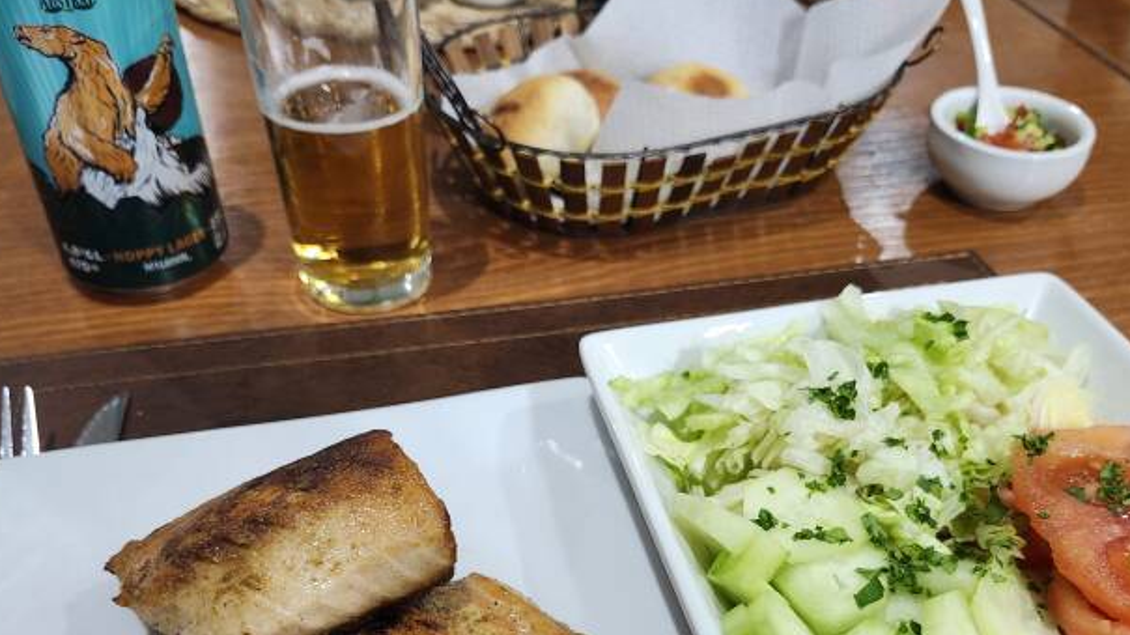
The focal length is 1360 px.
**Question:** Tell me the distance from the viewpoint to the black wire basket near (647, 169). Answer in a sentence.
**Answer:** It's 51 centimetres away.

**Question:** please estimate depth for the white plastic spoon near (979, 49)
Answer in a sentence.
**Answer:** I'd estimate 58 centimetres.

